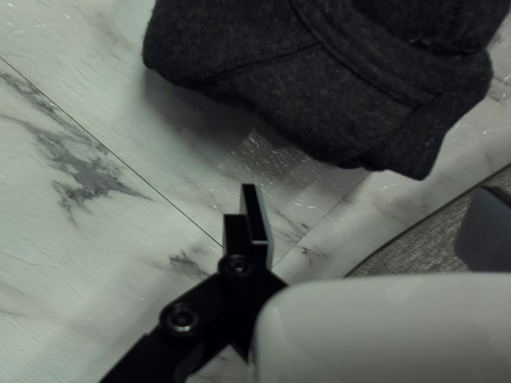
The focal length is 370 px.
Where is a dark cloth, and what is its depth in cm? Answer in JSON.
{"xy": [361, 73], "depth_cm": 18.1}
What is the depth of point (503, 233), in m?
0.127
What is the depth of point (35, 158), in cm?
23.2
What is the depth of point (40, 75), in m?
0.218
